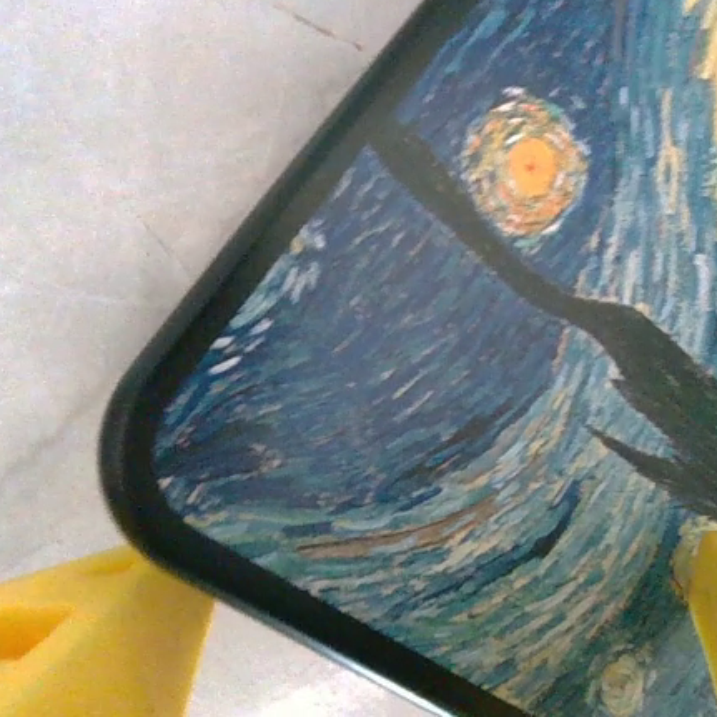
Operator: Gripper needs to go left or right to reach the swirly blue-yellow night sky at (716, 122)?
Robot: right
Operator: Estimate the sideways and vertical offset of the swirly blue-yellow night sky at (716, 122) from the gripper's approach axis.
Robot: right 1.5 inches / up 2.2 inches
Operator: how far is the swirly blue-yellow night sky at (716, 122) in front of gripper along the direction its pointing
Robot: 1.1 inches
